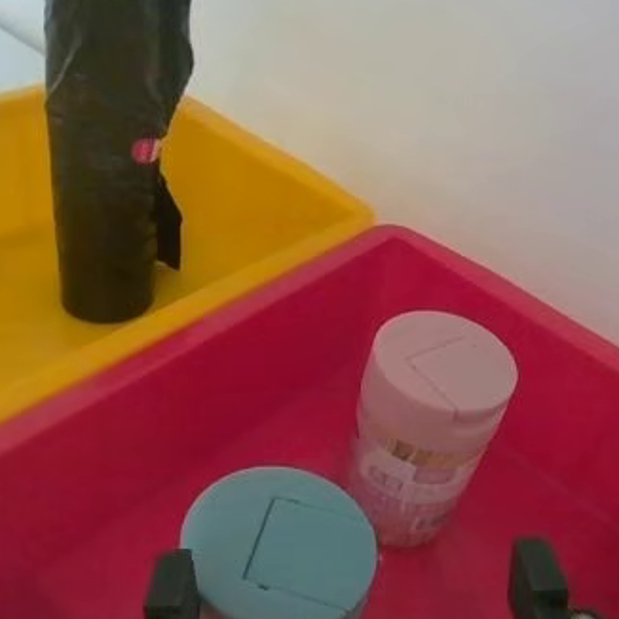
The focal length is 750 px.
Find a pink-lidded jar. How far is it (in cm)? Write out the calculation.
Position in the image: (431, 420)
Endpoints: (358, 403), (483, 453)
Apparent size = sqrt((483 - 358)^2 + (453 - 403)^2) = 135 px
Real size ≈ 4.5 cm
Distance = focal length * real size / apparent size = 750 * 4.5 / 135 = 25.0 cm
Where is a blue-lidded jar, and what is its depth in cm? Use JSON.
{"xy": [280, 555], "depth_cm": 18.4}
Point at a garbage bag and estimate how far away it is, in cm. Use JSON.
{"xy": [109, 141], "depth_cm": 28.5}
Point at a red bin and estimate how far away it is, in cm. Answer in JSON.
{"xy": [608, 428], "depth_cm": 29.4}
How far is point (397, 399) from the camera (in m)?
0.238
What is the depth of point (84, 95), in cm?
27.1
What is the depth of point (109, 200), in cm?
30.3
